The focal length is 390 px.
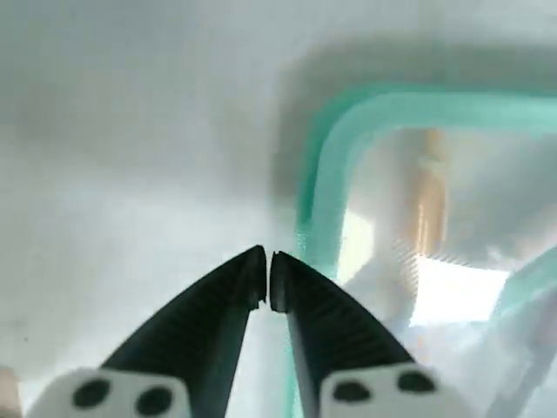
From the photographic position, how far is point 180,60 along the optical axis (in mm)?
141

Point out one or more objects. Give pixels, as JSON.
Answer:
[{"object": "pouch", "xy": [324, 187]}]

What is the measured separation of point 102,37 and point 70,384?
0.367 ft

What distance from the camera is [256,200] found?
167mm

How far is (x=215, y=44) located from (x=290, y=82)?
0.099 feet

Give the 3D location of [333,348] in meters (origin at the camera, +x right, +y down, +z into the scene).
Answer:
(0.010, 0.032, 0.090)

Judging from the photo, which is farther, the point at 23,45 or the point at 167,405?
the point at 23,45

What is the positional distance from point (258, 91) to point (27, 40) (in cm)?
8.0

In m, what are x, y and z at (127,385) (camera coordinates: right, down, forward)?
(-0.031, 0.033, 0.075)

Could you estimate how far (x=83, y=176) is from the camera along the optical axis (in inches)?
6.00

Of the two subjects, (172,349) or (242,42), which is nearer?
(172,349)

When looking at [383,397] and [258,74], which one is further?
[258,74]

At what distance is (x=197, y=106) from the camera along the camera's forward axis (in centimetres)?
14.8

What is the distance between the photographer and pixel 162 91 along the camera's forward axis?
0.14m

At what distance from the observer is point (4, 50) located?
0.13 meters

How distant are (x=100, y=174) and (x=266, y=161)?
0.213 feet

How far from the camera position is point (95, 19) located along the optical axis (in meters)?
0.13

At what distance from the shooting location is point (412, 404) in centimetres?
7.1
